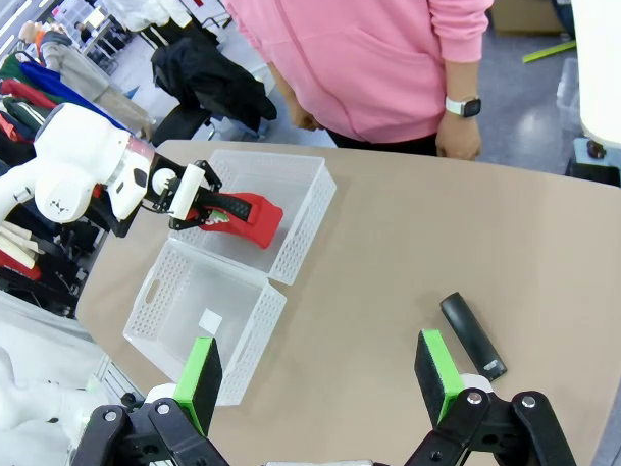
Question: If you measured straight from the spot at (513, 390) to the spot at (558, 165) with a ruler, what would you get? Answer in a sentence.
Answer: The spot at (513, 390) and the spot at (558, 165) are 135 cm apart.

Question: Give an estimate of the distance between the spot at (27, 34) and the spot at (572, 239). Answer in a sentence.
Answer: The segment joining the spot at (27, 34) and the spot at (572, 239) has a length of 335 cm.

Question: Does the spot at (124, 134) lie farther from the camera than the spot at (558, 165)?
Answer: No

